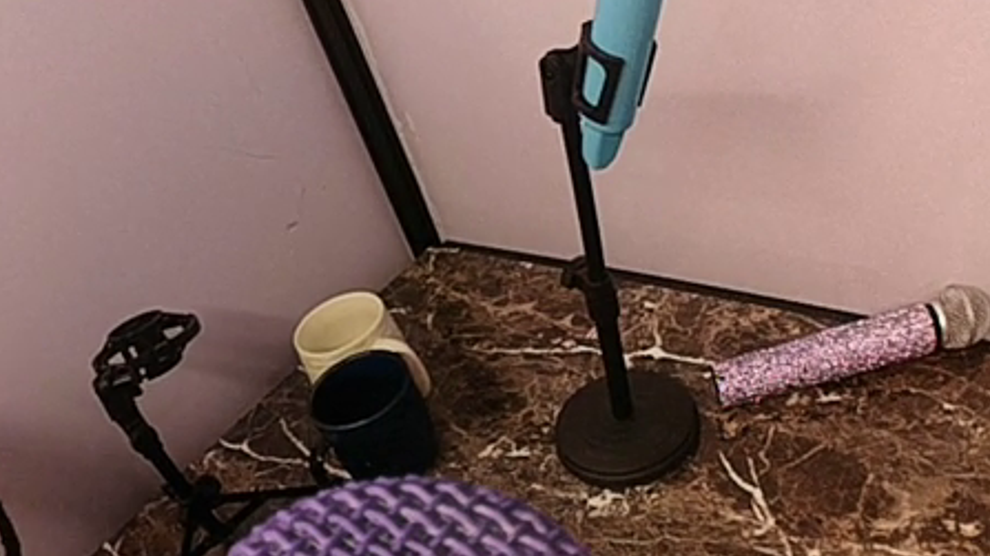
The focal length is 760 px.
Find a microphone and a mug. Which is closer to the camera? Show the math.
Microphone: pixel (955, 320), depth ≈ 47.5 cm
Mug: pixel (379, 426), depth ≈ 57.0 cm
Compare the depths: 47.5 < 57.0
Answer: microphone
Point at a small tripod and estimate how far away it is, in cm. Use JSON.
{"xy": [145, 348], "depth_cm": 58.6}
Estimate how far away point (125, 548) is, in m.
0.670
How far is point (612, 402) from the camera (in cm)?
55.7
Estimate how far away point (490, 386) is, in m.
0.676
